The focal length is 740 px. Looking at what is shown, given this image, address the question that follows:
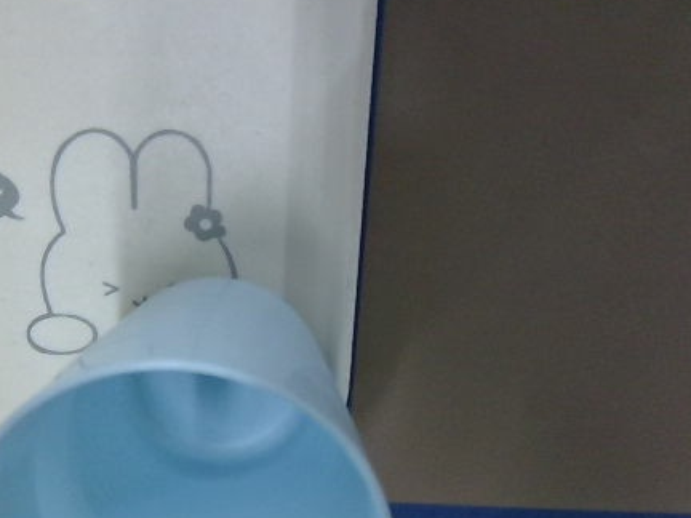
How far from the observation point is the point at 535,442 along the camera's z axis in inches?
8.73

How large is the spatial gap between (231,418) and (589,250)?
0.361 feet

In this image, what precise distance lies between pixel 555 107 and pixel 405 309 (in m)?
0.07

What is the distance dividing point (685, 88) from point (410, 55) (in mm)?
71

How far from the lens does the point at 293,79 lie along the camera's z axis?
18.7 centimetres

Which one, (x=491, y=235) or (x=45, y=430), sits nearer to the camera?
(x=45, y=430)

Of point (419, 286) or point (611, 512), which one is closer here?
point (419, 286)

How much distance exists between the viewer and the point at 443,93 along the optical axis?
0.19m

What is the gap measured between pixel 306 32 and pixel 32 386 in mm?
123

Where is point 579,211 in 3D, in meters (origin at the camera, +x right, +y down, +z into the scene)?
(0.063, -0.013, 0.204)

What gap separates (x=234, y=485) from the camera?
20.1 centimetres

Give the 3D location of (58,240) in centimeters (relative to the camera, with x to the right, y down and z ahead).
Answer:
(-7.7, -0.5, 19.4)

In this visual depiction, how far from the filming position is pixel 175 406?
0.21 metres

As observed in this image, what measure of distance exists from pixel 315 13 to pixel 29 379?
0.416 ft

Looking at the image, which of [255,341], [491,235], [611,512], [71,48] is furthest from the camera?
[611,512]

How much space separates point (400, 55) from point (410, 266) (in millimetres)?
55

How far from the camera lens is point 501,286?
20.8cm

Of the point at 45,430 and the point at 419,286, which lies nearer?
the point at 45,430

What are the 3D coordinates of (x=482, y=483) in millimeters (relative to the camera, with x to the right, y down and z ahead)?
(41, 68, 225)

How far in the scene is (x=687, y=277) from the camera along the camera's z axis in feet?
0.69

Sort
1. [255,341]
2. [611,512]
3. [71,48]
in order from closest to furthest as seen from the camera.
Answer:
[255,341] < [71,48] < [611,512]

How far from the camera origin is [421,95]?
0.19 meters

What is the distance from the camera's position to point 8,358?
0.20 metres
